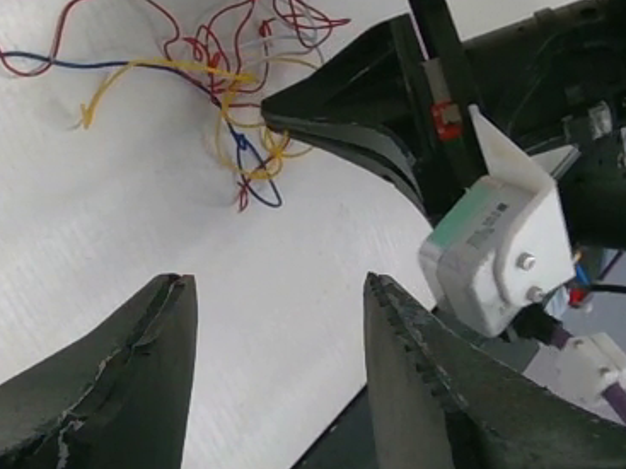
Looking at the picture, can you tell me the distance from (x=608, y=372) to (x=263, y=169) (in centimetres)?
33.9

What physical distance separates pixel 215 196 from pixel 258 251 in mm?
44

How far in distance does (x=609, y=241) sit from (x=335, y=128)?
379 millimetres

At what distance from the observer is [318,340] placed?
455 mm

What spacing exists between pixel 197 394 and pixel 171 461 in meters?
0.281

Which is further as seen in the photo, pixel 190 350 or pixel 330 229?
pixel 330 229

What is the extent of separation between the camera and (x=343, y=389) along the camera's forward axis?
479 millimetres

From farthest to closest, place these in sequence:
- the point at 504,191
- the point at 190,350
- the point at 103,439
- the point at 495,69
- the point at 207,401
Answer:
the point at 207,401 > the point at 495,69 > the point at 504,191 > the point at 190,350 > the point at 103,439

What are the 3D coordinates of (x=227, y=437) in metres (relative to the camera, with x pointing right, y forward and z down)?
(-0.048, 0.415, 0.112)

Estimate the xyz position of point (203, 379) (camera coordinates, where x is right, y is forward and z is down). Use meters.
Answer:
(-0.059, 0.397, 0.077)

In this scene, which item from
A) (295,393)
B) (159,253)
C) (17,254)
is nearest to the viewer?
(17,254)

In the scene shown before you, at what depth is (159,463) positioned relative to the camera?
0.357 feet

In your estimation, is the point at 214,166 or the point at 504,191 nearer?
the point at 504,191

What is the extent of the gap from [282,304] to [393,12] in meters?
0.194

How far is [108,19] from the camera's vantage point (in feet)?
1.075

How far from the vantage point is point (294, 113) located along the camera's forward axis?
0.348 metres

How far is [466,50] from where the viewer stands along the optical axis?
0.294 meters

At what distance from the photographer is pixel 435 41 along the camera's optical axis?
295 millimetres

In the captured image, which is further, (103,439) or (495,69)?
(495,69)

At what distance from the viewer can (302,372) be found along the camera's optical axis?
1.474 feet

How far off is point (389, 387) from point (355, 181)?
1.142 feet

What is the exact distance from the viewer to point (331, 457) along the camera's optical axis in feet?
1.573

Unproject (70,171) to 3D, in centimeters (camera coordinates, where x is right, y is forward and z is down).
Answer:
(-10.8, 32.6, -2.8)
